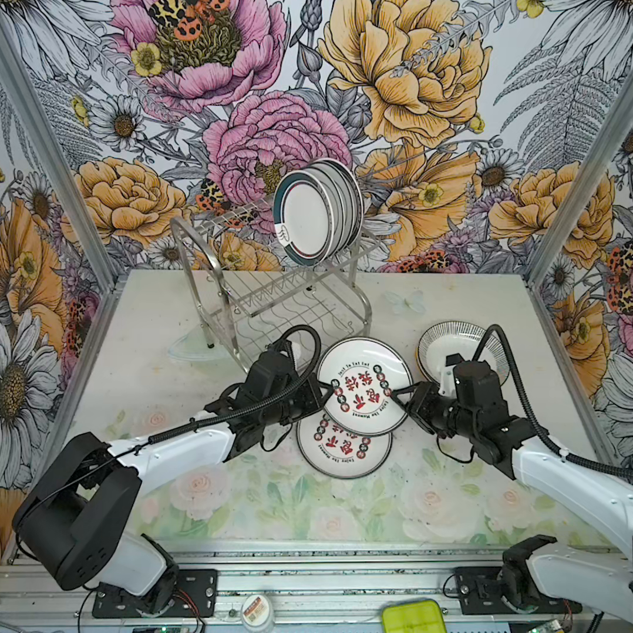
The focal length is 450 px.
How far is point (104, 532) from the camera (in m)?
0.444
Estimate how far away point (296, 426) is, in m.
0.927
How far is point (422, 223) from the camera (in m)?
1.145
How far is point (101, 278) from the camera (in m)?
1.237
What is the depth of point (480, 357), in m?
0.789
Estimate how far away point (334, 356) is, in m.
0.877
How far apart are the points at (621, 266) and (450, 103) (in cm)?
49.7
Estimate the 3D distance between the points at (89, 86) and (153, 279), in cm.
50.8
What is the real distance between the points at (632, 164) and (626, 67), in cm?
18.3
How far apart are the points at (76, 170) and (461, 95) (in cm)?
86.2
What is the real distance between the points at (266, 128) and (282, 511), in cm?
77.9
